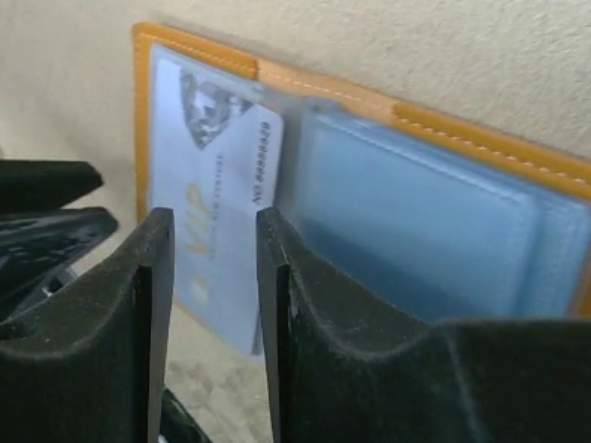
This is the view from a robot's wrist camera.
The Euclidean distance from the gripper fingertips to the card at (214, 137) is 1.2 inches.
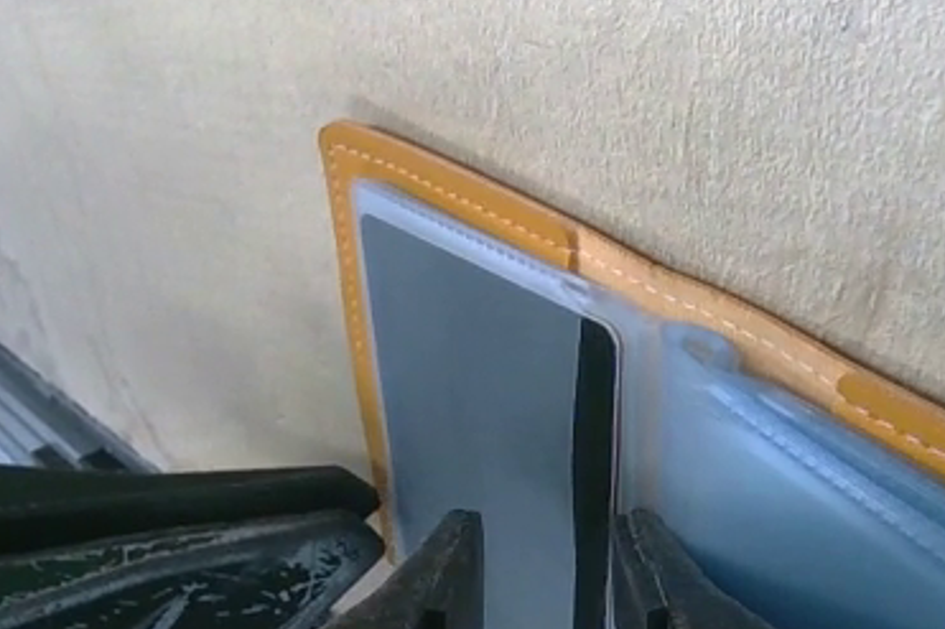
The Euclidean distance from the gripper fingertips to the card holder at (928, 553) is 2.3 inches.
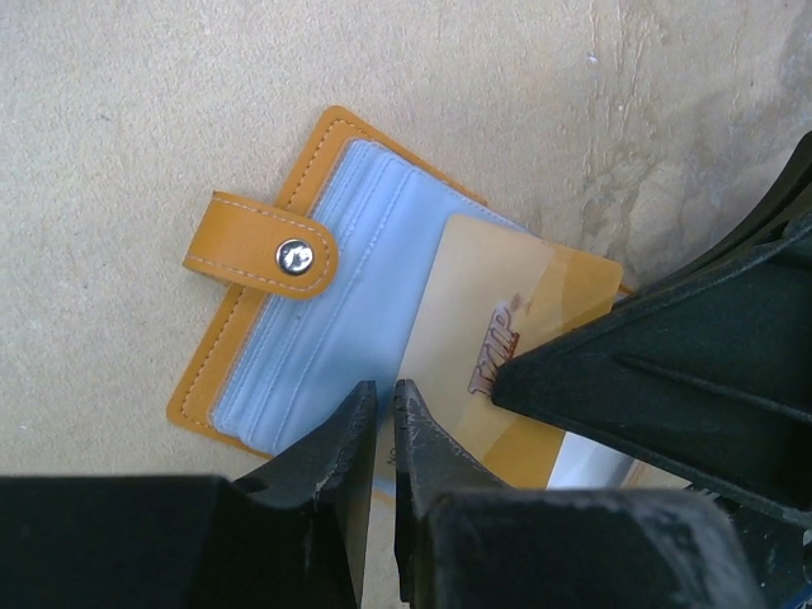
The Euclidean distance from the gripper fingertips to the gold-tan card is 1.9 inches.
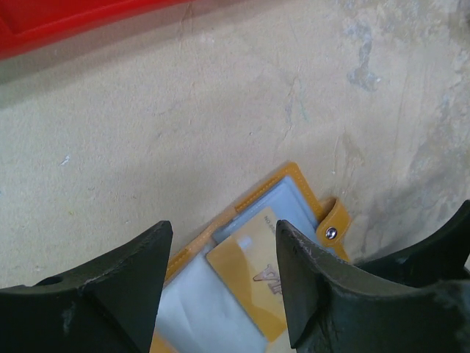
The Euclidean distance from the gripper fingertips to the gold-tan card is 2.1 inches.
